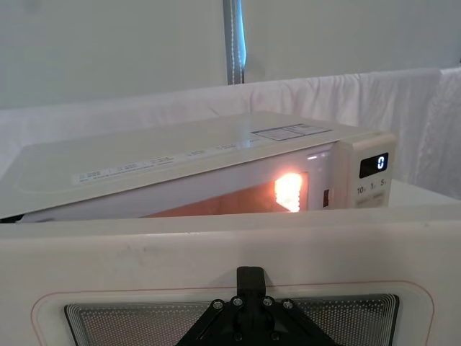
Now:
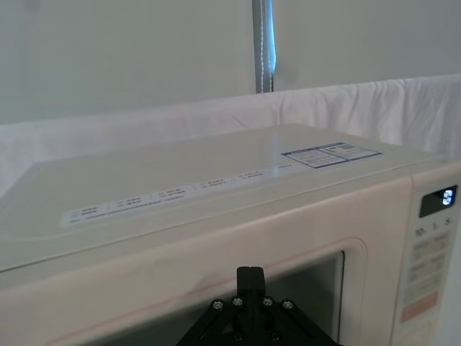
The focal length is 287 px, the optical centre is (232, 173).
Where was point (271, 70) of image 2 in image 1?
[242, 64]
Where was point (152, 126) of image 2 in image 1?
[134, 113]
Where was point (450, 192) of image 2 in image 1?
[383, 158]
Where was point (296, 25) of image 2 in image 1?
[264, 23]
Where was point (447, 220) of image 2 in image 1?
[382, 181]
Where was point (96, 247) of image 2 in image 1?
[108, 193]
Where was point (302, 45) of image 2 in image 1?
[270, 42]
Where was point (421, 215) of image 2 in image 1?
[360, 176]
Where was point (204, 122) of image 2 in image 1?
[182, 110]
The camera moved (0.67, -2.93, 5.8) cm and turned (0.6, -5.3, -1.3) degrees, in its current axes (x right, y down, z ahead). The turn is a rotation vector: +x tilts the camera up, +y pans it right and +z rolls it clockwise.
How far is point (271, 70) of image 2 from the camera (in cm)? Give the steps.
Match in image 1: (242, 64)
Lens distortion: small
Without the rotation = (242, 64) rotated by (-0.6, 5.3, 1.3) degrees = (271, 67)
Disparity in y = 67 - 70 = -3 px, too small to triangulate
Depth by eye ≈ 81.0 cm
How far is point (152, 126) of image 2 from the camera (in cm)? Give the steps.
Match in image 1: (134, 113)
Lens distortion: small
Without the rotation = (134, 113) rotated by (-0.6, 5.3, 1.3) degrees = (164, 116)
Disparity in x = 164 - 152 = 12 px
Pixels from centre = 164 - 232 = -68 px
Depth = (focal length · move right - pixels from centre · move ahead) / disparity = (287 · 0.67 - (-68) · 5.8) / 12 = (192.29 - (-394.4)) / 12 = 586.69 / 12 = 48.9 cm
